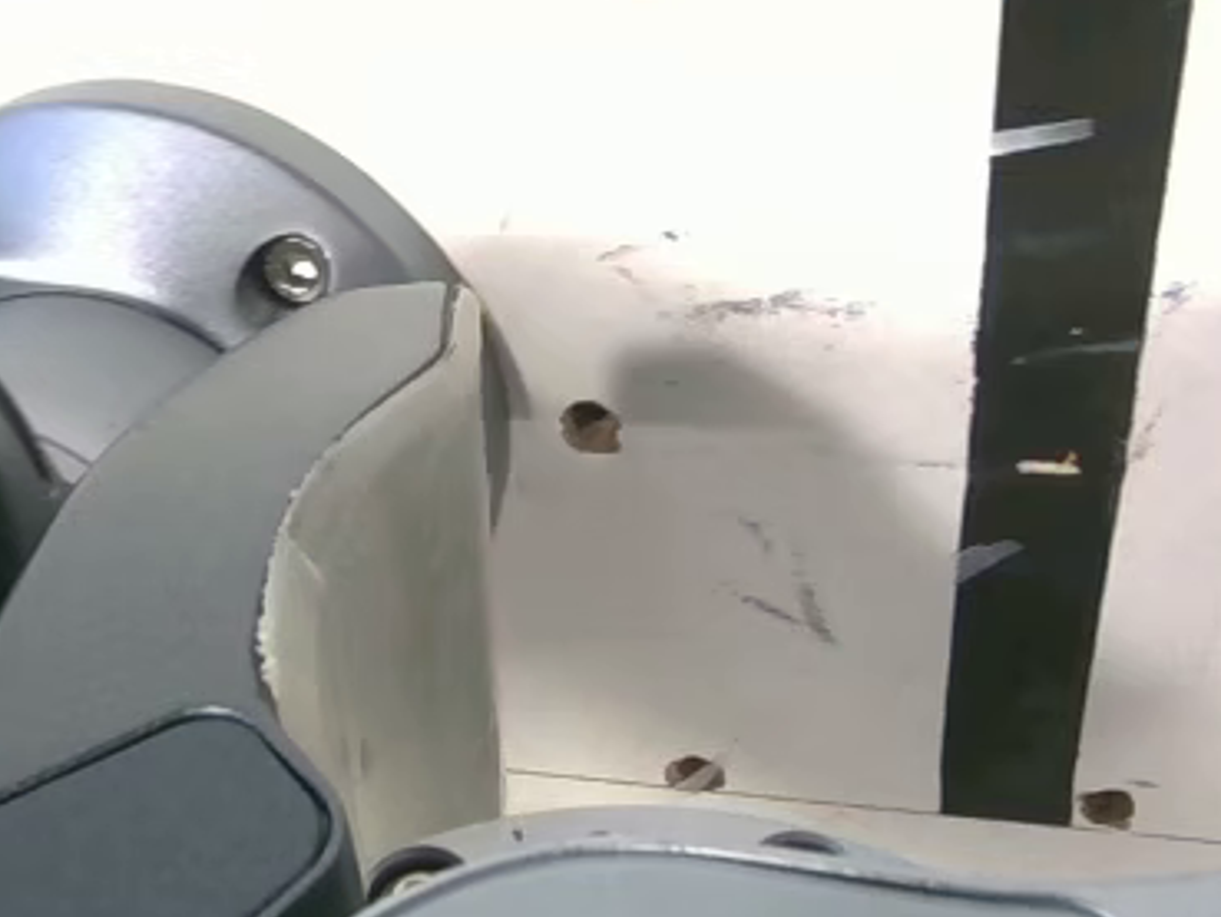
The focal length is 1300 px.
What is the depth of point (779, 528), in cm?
19.3
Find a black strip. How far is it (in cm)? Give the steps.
Pixel: (1080, 302)
Endpoints: (981, 298), (1144, 322)
Span in pixels = √((1144 − 981)² + (322 − 298)²) = 165 px
True span ≈ 2.0 cm
Distance from the camera = focal length × true span ÷ span in pixels = 1300 × 2.0 ÷ 165 = 15.8 cm
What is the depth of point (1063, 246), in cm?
16.1
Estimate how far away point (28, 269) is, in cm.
17.0
